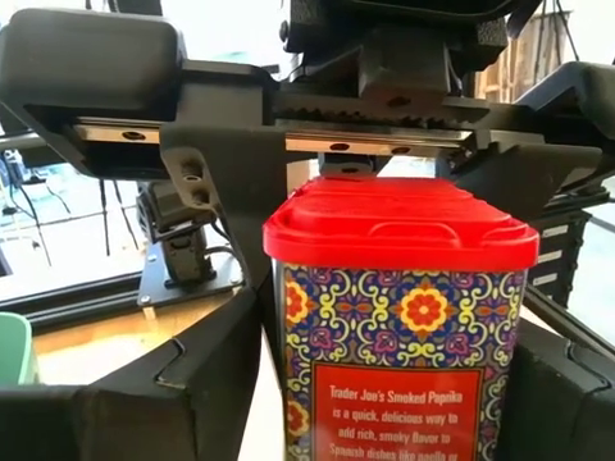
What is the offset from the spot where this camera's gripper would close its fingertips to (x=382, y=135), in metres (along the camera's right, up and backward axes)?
(0.011, 0.050, -0.019)

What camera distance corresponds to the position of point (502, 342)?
6.7 centimetres

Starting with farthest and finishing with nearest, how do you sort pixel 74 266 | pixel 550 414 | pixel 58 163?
pixel 58 163, pixel 74 266, pixel 550 414

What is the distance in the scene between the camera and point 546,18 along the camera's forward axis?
316.1cm

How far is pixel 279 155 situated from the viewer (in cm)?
10.3

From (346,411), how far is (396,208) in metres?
0.037

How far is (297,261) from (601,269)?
233.9 centimetres

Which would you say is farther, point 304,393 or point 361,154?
point 361,154

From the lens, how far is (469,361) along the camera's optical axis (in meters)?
0.068

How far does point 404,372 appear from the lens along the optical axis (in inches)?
2.71

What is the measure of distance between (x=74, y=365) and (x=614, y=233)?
2615 millimetres

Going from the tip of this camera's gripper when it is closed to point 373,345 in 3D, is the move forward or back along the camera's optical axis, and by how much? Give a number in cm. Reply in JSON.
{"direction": "back", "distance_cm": 4.0}

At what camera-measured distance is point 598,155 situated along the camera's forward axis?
0.383 feet

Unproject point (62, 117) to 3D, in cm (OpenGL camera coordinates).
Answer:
(-6.3, 2.9, -10.8)

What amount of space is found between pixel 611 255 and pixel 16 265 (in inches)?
116.34

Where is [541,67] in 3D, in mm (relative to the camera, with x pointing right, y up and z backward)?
(1886, 1317, -3287)

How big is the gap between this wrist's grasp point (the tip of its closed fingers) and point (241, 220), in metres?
0.037

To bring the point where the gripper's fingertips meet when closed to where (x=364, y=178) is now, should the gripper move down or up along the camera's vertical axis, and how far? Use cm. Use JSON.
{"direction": "up", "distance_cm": 3.3}

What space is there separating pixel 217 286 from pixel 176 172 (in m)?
0.408

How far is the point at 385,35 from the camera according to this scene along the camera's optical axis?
0.109 meters

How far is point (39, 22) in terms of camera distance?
0.094m

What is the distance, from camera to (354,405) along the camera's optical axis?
0.071 meters

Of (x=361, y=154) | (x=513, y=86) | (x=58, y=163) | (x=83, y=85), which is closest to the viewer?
(x=83, y=85)

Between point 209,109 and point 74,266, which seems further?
point 74,266

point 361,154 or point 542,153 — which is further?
point 361,154

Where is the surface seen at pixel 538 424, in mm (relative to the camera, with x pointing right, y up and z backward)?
(38, -32, -67)

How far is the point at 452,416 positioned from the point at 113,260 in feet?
2.017
